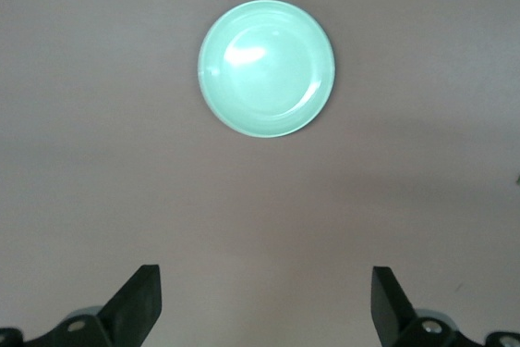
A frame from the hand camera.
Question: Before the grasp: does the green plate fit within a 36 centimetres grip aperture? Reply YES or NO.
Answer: YES

